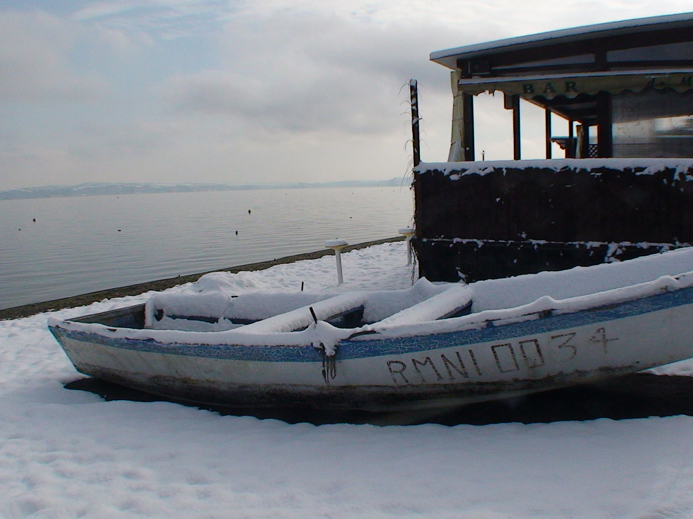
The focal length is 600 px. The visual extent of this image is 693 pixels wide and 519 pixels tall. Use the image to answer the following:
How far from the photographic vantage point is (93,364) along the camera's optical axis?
6597 mm

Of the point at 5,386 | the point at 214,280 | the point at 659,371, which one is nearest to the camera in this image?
the point at 659,371

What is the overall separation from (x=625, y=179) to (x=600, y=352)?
4814 mm

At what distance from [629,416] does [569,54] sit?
7.87 metres

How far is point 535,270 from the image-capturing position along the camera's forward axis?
947 centimetres

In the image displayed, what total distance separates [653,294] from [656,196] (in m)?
4.69

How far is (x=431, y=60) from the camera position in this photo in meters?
11.3

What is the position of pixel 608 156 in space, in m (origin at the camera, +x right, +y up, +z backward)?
(4.83, 1.89, -11.03)

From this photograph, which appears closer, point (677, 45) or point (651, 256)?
point (651, 256)

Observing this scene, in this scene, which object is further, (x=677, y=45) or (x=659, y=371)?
(x=677, y=45)

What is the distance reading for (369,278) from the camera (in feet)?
41.3

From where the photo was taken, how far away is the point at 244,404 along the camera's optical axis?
5807 mm

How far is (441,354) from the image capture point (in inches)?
187

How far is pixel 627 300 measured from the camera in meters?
4.35

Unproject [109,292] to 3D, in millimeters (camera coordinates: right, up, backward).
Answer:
(-5097, -723, -13140)

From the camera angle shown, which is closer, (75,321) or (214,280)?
(75,321)

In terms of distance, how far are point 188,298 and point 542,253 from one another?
5347mm

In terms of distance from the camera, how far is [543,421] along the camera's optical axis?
487cm

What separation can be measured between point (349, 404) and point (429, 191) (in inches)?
222

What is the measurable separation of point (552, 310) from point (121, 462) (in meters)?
3.47

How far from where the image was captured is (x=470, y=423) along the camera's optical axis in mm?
5003

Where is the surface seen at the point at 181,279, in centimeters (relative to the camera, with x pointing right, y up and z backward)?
(-399, -49, -1473)

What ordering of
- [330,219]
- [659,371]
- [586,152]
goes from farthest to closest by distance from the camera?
1. [330,219]
2. [586,152]
3. [659,371]
